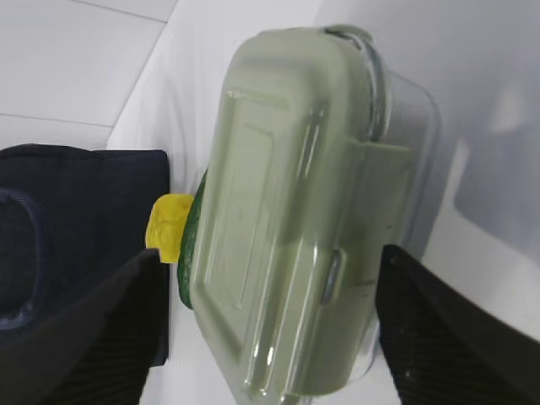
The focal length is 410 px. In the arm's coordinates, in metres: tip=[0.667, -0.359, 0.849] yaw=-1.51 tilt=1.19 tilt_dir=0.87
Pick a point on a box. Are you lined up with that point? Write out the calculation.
Box: at (295, 212)
Spot straight below the gripper: (312, 275)
Error right in the image ≈ -0.001 m
Error up in the image ≈ 0.020 m
Image right, in the arm's axes = (cos(yaw), sin(yaw)) = (cos(-1.51), sin(-1.51)) = (0.061, -0.998)
Image up, in the arm's axes = (-sin(yaw), cos(yaw)) = (0.998, 0.061)
Move = error right * image right + error up * image up = -0.001 * (0.061, -0.998) + 0.020 * (0.998, 0.061) = (0.020, 0.002) m
New position = tip + move = (0.667, -0.359) + (0.020, 0.002) = (0.687, -0.357) m
Length of the move = sqrt(0.020^2 + 0.002^2) = 0.02010 m
Lined up (within 0.02 m)? 0.02010 >= 0.02, so no
